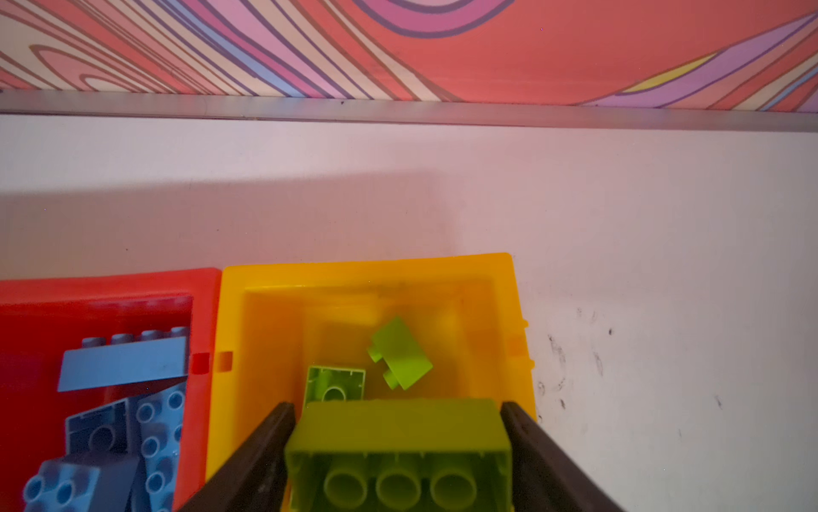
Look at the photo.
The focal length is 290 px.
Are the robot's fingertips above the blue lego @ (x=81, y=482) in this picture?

yes

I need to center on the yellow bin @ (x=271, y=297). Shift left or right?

left

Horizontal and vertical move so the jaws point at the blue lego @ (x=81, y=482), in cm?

14.5 cm left, then 5.7 cm down

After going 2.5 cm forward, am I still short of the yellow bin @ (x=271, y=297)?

yes

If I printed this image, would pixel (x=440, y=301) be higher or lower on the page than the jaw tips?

higher

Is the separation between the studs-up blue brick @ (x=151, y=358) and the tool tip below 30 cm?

yes

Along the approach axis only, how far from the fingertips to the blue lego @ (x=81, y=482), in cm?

1.0 cm

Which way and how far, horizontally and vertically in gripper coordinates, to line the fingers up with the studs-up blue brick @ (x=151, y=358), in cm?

12.7 cm left, then 2.2 cm down

